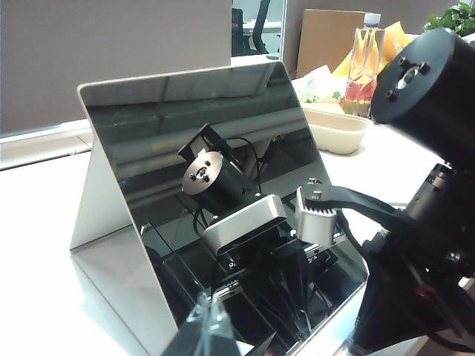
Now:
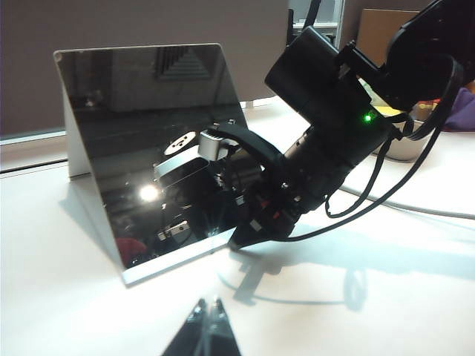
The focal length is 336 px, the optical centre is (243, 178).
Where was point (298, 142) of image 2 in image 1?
moved
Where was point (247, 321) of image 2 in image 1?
hidden
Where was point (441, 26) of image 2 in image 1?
moved
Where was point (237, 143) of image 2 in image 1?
moved
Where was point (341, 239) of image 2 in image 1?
hidden
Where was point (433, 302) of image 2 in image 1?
hidden
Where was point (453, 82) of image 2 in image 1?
moved
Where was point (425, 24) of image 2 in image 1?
moved
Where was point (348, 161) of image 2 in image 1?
moved
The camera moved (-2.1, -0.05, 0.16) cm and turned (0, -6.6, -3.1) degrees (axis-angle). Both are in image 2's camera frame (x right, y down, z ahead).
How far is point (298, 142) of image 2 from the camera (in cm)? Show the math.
In image 1: it moved, so can't triangulate
Estimated depth ≈ 31.6 cm
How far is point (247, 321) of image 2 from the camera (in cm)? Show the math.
In image 1: hidden, so can't triangulate
Estimated depth ≈ 28.3 cm
